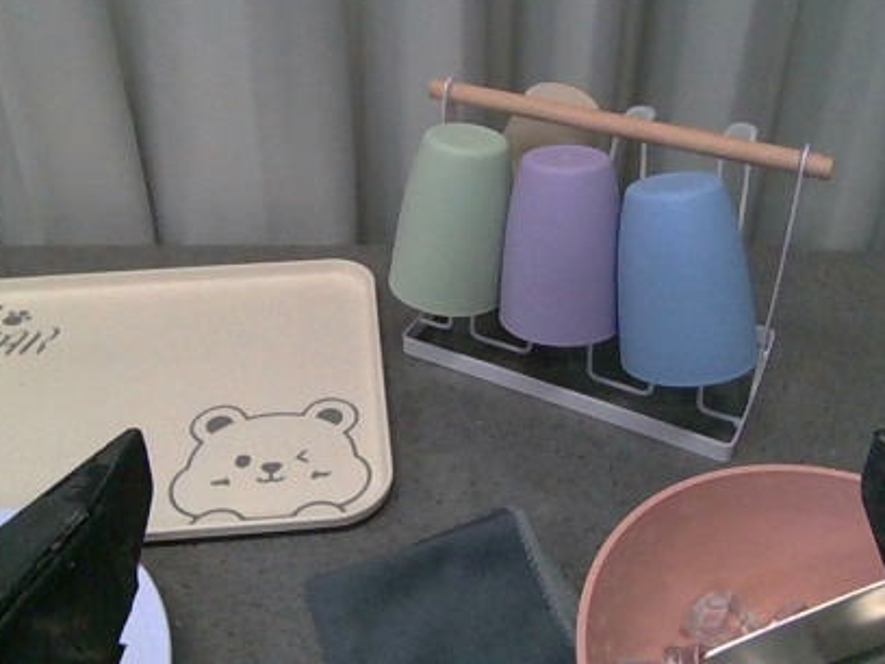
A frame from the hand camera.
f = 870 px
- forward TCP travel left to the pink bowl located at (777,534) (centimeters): 19.1
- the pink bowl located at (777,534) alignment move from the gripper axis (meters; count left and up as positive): (-0.149, -0.225)
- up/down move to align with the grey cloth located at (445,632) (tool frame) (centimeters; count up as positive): -28.5
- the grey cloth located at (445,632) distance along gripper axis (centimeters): 18.6
